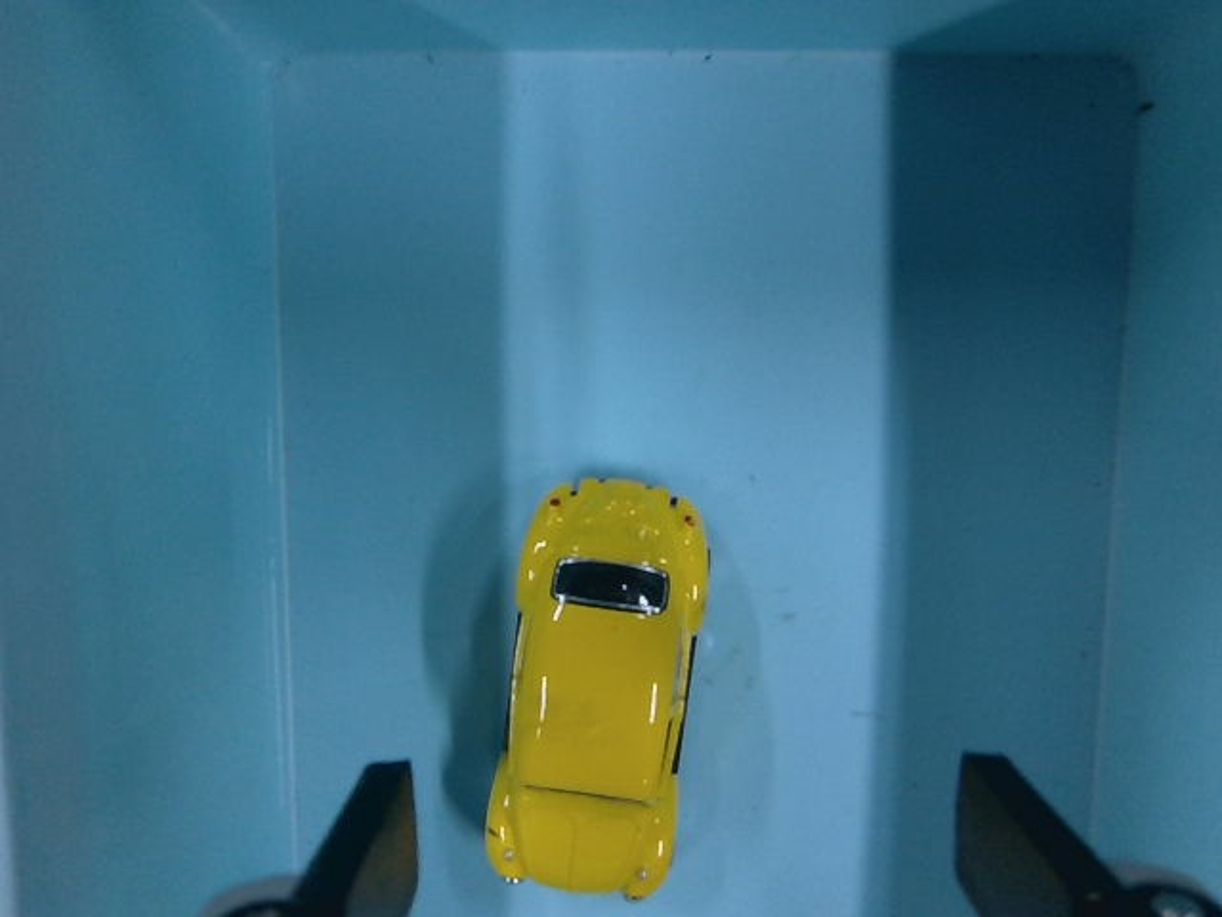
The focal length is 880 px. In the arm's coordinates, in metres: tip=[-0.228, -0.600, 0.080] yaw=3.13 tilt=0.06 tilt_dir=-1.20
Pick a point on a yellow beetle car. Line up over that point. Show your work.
Yellow beetle car: pixel (613, 574)
Going straight down, the gripper lands at: (673, 711)
Gap right in the image ≈ -0.012 m
Gap up in the image ≈ 0.031 m
Image right, in the arm's axes = (cos(yaw), sin(yaw)) = (cos(3.13), sin(3.13)) = (-1.000, 0.012)
Image up, in the arm's axes = (-sin(yaw), cos(yaw)) = (-0.012, -1.000)
Move = gap right · image right + gap up · image up = -0.012 · (-1.000, 0.012) + 0.031 · (-0.012, -1.000) = (0.012, -0.031) m
New position = tip + move = (-0.228, -0.600) + (0.012, -0.031) = (-0.216, -0.631) m
Length of the move = √(0.012² + (-0.031)²) = 0.033 m
Already lined up (within 0.02 m)? 0.033 ≥ 0.02, so no
